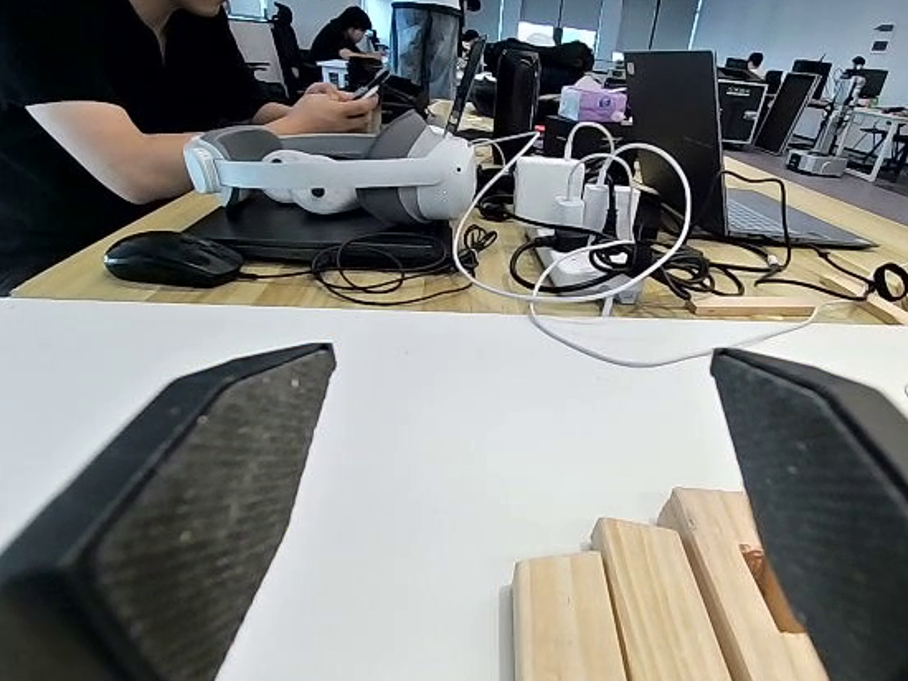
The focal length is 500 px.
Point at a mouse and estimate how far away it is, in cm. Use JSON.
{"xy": [159, 258], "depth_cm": 40.7}
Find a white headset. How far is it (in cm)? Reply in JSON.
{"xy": [329, 169], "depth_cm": 47.9}
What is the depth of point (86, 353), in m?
0.312
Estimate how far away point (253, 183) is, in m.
0.477
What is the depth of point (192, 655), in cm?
5.6
